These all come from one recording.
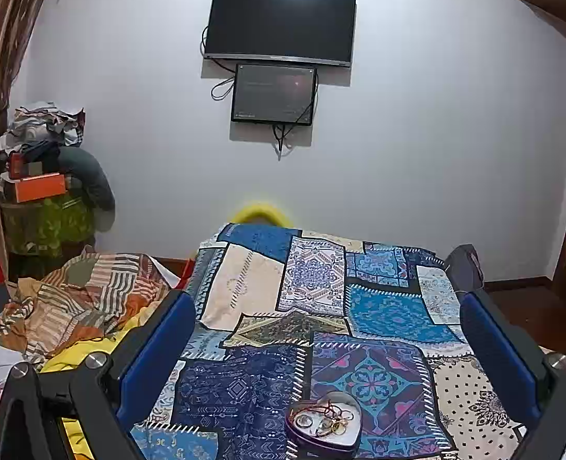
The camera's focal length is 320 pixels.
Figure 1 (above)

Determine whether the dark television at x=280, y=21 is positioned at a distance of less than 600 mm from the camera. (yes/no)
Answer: No.
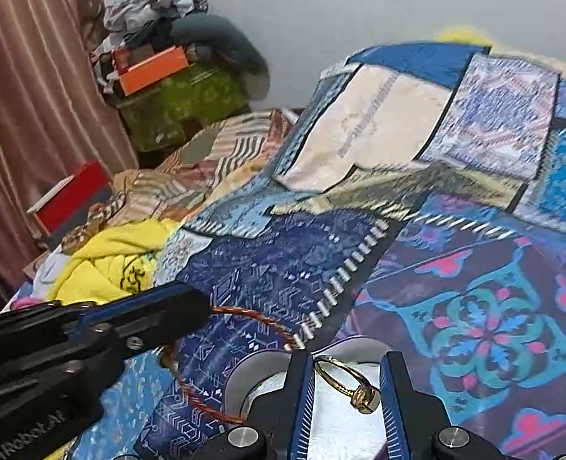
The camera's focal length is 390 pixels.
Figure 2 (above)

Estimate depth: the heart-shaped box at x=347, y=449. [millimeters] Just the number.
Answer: 157
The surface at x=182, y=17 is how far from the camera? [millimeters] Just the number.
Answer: 1458
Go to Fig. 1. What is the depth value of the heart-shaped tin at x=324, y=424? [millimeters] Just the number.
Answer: 350
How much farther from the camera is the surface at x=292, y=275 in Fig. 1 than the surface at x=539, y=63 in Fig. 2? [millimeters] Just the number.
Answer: 335
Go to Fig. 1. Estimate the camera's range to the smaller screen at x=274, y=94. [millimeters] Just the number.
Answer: 1431
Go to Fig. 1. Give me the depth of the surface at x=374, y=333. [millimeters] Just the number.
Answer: 625
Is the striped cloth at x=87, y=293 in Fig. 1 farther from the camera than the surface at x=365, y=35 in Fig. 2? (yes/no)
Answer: No.
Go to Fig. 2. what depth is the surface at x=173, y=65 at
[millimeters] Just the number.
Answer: 1430
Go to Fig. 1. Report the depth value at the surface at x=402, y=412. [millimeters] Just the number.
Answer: 392
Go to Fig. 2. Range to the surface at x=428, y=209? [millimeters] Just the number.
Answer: 309
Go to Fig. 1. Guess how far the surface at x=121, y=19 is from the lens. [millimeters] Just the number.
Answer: 1371
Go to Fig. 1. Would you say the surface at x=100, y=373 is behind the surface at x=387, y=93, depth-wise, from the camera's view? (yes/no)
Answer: No.
